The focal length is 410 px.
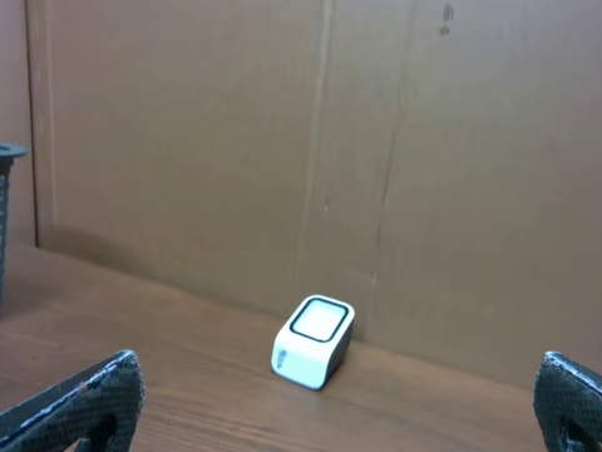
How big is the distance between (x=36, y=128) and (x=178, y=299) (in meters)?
0.567

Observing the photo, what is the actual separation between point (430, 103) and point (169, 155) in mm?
524

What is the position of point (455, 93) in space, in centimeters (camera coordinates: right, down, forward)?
(23.3, -19.9, 59.1)

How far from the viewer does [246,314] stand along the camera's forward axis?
79.0 centimetres

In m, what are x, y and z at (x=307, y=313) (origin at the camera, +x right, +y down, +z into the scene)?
(0.012, 0.137, 0.642)

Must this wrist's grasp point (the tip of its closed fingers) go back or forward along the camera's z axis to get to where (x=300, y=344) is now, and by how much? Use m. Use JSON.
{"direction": "forward", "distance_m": 0.498}

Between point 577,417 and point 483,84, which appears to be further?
point 483,84

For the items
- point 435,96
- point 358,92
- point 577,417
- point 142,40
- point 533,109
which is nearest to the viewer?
point 577,417

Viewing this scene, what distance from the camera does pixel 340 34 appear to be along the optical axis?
65.2 centimetres

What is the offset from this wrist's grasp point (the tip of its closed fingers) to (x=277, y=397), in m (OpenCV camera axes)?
(-0.039, 0.202, 0.471)

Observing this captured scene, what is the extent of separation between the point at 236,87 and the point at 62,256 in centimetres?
60.3

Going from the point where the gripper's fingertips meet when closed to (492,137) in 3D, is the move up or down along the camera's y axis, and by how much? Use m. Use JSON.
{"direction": "up", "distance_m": 0.166}

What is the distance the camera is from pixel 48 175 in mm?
1026

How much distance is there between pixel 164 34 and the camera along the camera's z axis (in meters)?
0.802

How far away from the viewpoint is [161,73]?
0.822 m

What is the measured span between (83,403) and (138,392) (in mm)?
24

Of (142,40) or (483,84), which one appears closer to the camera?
(483,84)

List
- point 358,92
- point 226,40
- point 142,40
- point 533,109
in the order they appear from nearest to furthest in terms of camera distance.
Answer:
1. point 533,109
2. point 358,92
3. point 226,40
4. point 142,40

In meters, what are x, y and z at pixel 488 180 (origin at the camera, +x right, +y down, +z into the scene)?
(0.284, -0.069, 0.591)

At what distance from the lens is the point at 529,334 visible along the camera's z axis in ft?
1.974

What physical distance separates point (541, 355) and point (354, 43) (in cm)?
57.4

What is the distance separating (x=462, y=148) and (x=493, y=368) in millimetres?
358

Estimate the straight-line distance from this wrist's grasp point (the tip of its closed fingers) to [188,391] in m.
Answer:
0.534

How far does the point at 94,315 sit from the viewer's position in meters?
0.746

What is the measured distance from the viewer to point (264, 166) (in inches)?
29.78

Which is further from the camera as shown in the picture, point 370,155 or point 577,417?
point 370,155

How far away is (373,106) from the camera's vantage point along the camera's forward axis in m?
0.649
